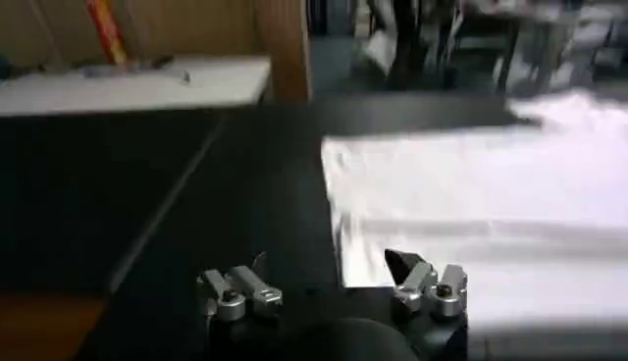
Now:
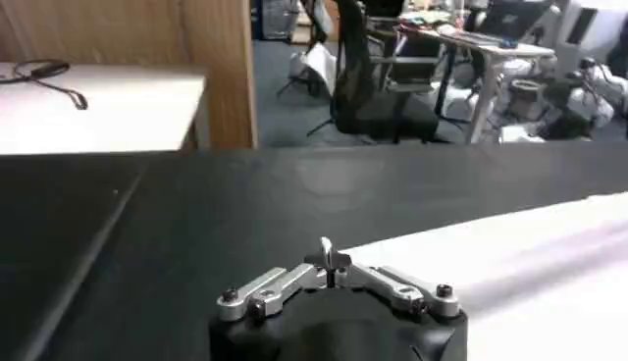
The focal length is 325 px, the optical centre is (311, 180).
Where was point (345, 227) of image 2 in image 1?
[361, 138]
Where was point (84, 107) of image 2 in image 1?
[188, 81]
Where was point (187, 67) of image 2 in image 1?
[256, 55]
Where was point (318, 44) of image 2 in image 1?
[378, 32]
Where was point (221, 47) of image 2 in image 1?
[284, 35]
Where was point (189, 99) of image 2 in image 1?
[259, 74]
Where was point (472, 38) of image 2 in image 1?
[531, 9]
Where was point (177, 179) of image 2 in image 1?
[251, 117]
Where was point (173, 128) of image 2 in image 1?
[247, 92]
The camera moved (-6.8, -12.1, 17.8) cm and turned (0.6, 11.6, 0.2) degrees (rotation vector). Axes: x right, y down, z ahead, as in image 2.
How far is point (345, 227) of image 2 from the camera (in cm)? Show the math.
Match in image 1: (361, 138)
Lens distortion: small
With the camera's turn undone = (361, 138) rotated by (-0.6, -11.6, -0.2) degrees = (295, 142)
Disparity in y = 142 - 227 = -85 px
Pixels from centre = 142 - 180 = -38 px
Depth = (focal length * move down - pixels from centre * move ahead) / disparity = (325 * (-12.1) - (-38) * 17.8) / (-85) = (-3932.5 - (-676.4)) / (-85) = -3256.1 / (-85) = 38.3 cm
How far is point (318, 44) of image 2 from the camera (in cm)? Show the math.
Match in image 1: (378, 32)
Lens distortion: small
With the camera's turn undone = (378, 32) rotated by (-0.6, -11.6, -0.2) degrees = (311, 39)
Disparity in x = 311 - 318 = -7 px, too small to triangulate
Estimated depth ~ 343.1 cm
